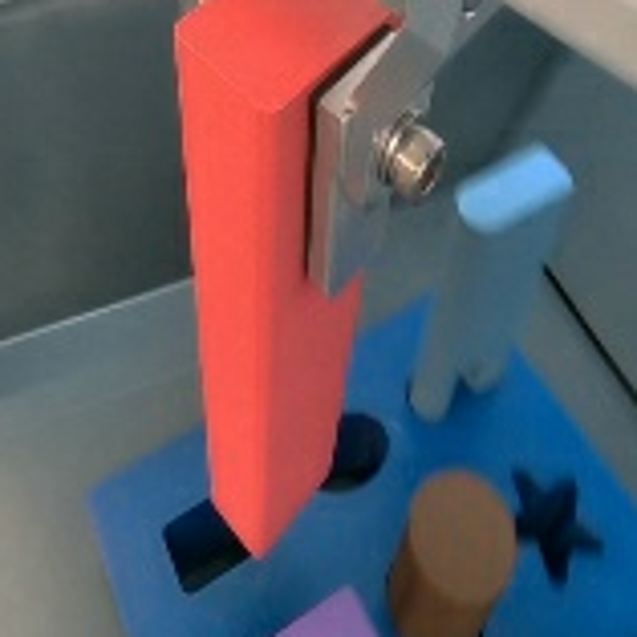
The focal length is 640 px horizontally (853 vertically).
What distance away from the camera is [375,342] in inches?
13.73

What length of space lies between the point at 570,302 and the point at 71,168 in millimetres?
331

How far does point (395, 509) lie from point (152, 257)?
0.205m

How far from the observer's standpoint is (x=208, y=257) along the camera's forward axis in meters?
0.148

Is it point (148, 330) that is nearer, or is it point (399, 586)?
point (399, 586)

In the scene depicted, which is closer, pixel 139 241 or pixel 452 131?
pixel 139 241

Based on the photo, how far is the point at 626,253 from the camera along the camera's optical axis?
1.372 feet

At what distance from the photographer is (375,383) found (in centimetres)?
33.5

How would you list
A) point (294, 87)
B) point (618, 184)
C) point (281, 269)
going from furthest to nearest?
point (618, 184), point (281, 269), point (294, 87)

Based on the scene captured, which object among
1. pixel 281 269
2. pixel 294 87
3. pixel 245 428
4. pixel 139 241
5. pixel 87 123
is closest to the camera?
pixel 294 87

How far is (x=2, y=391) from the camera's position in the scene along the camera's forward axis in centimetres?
36.8

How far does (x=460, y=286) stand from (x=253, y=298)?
5.86 inches

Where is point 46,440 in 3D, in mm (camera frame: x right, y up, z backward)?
(-158, -53, -355)

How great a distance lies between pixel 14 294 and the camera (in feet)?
1.236

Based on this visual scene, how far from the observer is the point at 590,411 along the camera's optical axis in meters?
0.401

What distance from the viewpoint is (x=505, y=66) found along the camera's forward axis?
0.459 meters

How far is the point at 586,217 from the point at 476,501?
0.801 ft

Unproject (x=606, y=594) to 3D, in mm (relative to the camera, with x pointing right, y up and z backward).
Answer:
(126, -91, -290)

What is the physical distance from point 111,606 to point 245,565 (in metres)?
0.085

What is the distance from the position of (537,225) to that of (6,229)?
0.288 meters

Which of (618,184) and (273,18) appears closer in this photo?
(273,18)

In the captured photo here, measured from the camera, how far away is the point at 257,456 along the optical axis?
0.182 meters

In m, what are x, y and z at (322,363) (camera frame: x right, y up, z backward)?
(0.001, -0.010, -0.183)
